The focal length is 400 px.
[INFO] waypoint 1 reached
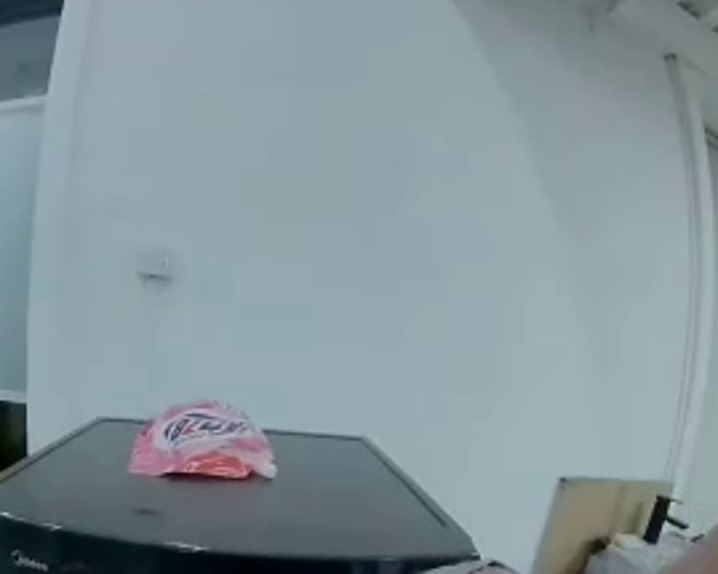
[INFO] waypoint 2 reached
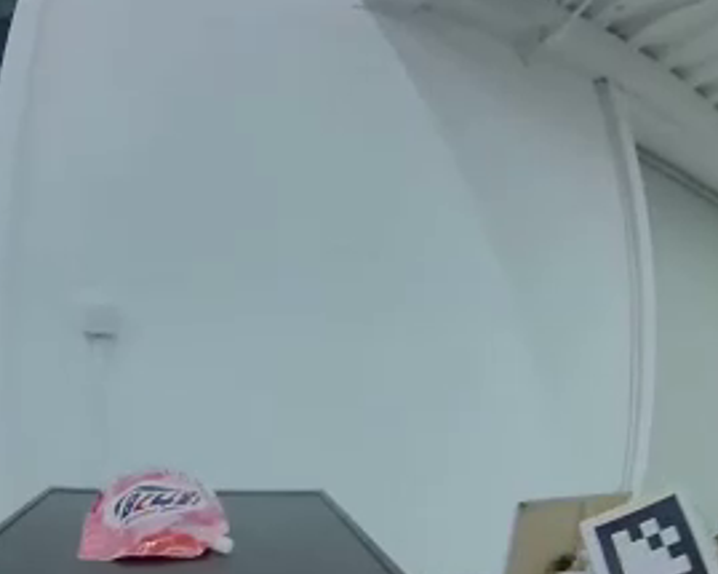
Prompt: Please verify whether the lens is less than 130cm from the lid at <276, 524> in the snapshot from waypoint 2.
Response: Yes

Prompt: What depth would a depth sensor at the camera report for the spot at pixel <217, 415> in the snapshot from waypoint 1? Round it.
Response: 61cm.

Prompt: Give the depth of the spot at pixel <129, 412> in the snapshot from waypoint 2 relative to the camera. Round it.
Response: About 88cm from the camera.

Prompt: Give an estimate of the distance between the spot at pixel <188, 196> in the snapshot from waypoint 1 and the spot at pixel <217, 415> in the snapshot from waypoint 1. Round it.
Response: They're about 68cm apart.

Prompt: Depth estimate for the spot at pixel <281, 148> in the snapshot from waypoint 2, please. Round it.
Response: Somewhere near 117cm.

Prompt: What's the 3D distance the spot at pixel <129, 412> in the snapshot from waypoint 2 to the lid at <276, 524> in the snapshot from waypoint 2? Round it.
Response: About 55cm.

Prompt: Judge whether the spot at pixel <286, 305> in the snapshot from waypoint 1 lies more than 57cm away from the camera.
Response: Yes

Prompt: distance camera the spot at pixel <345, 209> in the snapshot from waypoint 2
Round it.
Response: Around 121cm.

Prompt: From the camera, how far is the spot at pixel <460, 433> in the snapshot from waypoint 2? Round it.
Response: It's roughly 123cm from the lens.

